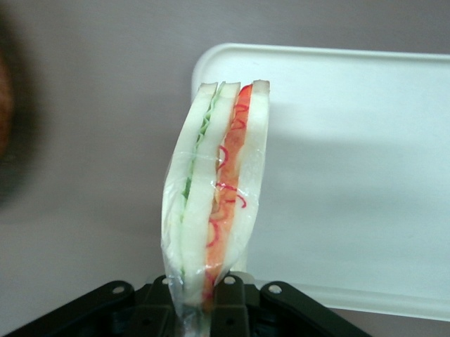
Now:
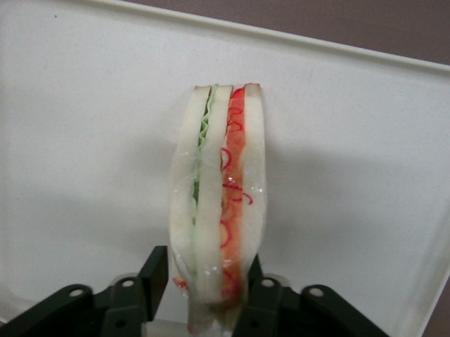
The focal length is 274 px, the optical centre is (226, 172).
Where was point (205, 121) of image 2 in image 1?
moved
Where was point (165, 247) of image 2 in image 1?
moved
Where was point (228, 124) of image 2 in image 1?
moved
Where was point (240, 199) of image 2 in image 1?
moved
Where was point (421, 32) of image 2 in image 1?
out of view
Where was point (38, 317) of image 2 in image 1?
on the gripper
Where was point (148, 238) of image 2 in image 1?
[318, 222]
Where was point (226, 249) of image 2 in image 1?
moved
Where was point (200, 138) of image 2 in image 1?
moved
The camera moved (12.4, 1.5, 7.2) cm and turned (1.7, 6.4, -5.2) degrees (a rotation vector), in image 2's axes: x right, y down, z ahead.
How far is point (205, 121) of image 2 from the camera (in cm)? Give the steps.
Same point in image 1: it moved, so can't triangulate
Estimated depth ≈ 16.8 cm
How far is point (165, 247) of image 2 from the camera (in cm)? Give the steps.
Same point in image 1: it moved, so can't triangulate
Estimated depth ≈ 16.4 cm
